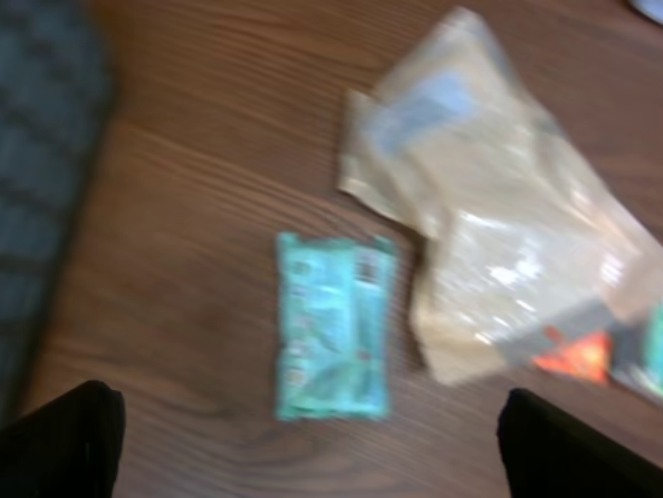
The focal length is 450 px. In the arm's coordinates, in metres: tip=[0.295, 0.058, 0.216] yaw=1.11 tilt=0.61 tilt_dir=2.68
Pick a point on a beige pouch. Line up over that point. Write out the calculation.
Beige pouch: at (546, 269)
Going straight down, the gripper lands at: (303, 349)
Gap right in the picture ≈ 0.145 m
Gap up in the picture ≈ 0.051 m
Picture right, in the arm's axes = (cos(yaw), sin(yaw)) = (cos(1.11), sin(1.11)) = (0.445, 0.896)
Picture up, in the arm's axes = (-sin(yaw), cos(yaw)) = (-0.896, 0.445)
Move = gap right × picture right + gap up × picture up = 0.145 × (0.445, 0.896) + 0.051 × (-0.896, 0.445) = (0.019, 0.153) m
Goal = tip + move = (0.295, 0.058) + (0.019, 0.153) = (0.314, 0.211) m
Distance to move = √(0.019² + 0.153²) = 0.154 m
Lined up already (within 0.02 m)? 0.154 ≥ 0.02, so no
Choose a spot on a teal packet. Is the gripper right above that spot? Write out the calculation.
Teal packet: at (337, 271)
Going straight down, the gripper lands at: (303, 349)
Gap right in the picture ≈ 0.021 m
Gap up in the picture ≈ 0.052 m
Picture right, in the arm's axes = (cos(yaw), sin(yaw)) = (cos(1.11), sin(1.11)) = (0.445, 0.896)
Picture up, in the arm's axes = (-sin(yaw), cos(yaw)) = (-0.896, 0.445)
Move = gap right × picture right + gap up × picture up = 0.021 × (0.445, 0.896) + 0.052 × (-0.896, 0.445) = (-0.037, 0.042) m
Goal = tip + move = (0.295, 0.058) + (-0.037, 0.042) = (0.258, 0.100) m
Distance to move = √((-0.037)² + 0.042²) = 0.056 m
Lined up (within 0.02 m)? 0.056 ≥ 0.02, so no
